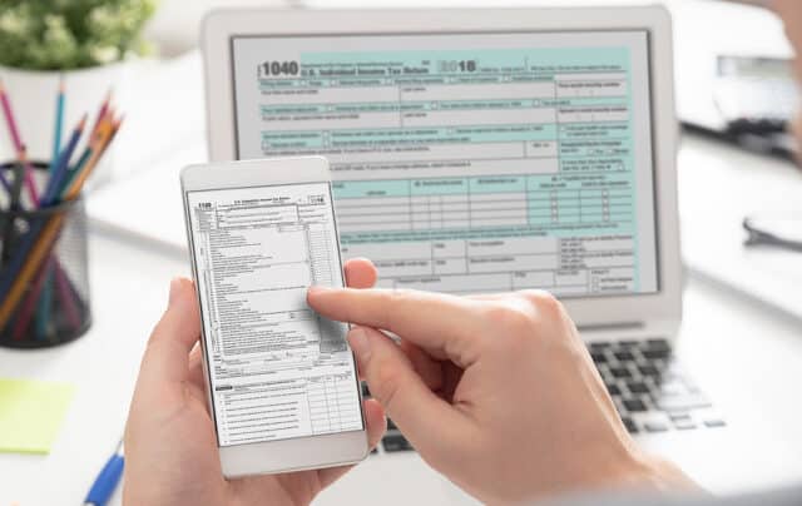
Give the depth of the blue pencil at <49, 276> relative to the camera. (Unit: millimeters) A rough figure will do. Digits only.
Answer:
895
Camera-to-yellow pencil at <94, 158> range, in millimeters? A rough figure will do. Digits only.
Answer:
899
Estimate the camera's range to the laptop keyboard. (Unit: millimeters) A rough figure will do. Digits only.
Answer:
846
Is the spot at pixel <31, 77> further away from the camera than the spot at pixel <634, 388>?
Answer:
Yes.
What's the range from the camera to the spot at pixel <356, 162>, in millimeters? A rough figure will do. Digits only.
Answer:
876
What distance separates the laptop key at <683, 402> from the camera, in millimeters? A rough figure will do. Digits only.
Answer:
848
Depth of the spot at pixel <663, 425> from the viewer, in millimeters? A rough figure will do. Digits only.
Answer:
829
